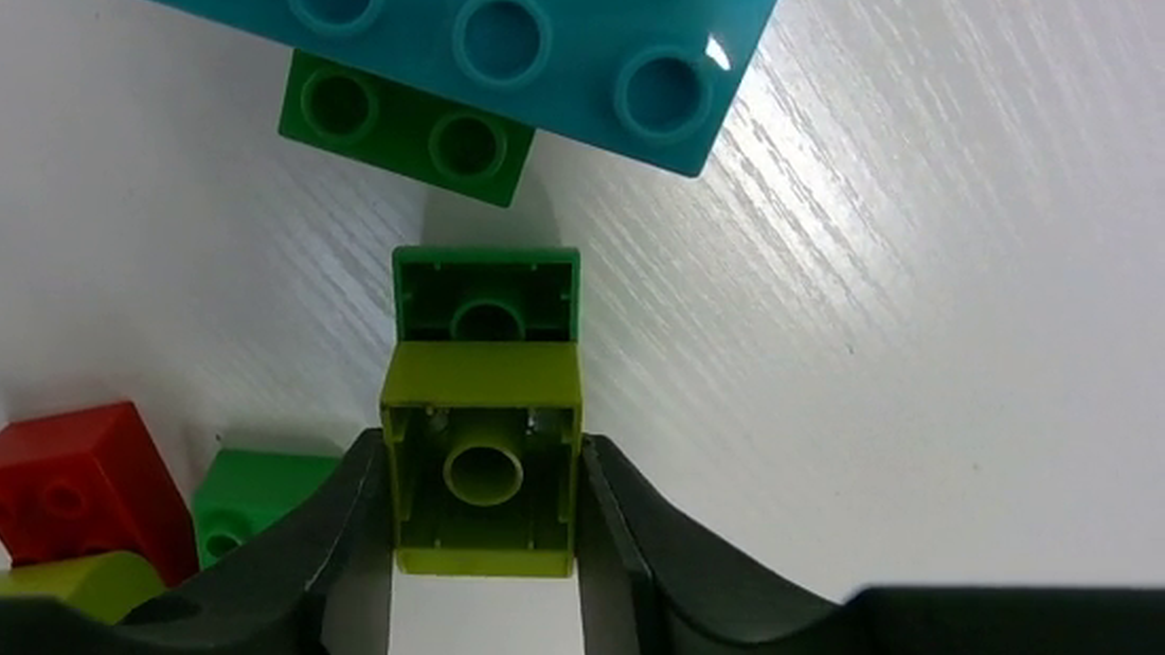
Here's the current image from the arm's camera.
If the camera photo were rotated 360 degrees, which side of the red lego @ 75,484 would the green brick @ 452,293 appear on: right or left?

right

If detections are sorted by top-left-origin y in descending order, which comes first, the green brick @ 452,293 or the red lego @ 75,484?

the red lego

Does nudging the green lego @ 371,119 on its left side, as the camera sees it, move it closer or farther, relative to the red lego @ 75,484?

farther

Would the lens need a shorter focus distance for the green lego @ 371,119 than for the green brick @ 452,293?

yes

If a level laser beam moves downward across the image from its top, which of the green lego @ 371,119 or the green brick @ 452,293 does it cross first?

the green lego

